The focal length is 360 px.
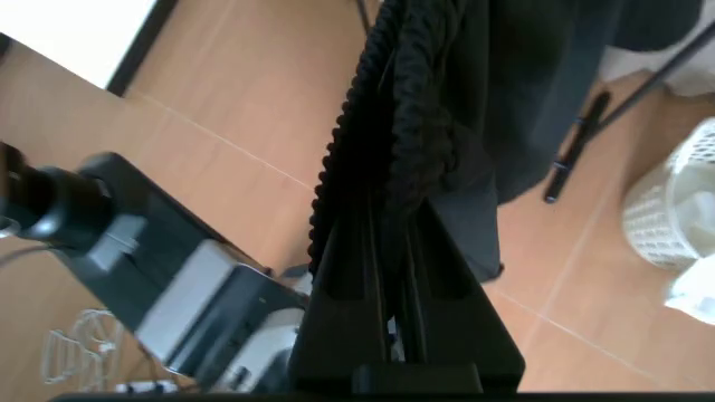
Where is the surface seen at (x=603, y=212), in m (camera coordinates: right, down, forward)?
(0.787, 0.039, 1.147)

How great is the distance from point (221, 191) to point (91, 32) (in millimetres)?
1013

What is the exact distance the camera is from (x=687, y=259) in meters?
0.83

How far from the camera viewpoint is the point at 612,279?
111.3 centimetres

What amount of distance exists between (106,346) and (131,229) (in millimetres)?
1405

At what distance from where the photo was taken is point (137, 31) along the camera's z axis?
159.8 cm

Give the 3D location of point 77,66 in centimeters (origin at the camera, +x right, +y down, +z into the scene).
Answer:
(-125.9, -60.7, 163.6)

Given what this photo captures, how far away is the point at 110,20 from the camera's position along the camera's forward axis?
163.5 centimetres

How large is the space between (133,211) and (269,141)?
1035mm

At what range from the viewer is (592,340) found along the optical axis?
1.10 m

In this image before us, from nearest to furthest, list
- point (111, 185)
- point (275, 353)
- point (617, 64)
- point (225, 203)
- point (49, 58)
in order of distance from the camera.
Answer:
point (275, 353) → point (111, 185) → point (617, 64) → point (225, 203) → point (49, 58)

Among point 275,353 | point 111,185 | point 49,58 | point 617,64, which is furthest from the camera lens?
point 49,58

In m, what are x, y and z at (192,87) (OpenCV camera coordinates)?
(-0.702, -0.487, 1.567)

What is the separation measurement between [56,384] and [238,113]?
4.429ft

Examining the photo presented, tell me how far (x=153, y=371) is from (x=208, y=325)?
1.29m

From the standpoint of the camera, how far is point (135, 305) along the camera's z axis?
16.78 inches

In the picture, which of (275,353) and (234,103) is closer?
(275,353)

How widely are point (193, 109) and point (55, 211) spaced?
50.58 inches

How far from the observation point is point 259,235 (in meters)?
1.37

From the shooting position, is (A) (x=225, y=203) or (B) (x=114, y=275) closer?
(B) (x=114, y=275)

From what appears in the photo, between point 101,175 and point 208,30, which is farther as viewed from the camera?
point 208,30

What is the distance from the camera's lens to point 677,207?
1.06m

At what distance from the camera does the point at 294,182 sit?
4.539 ft
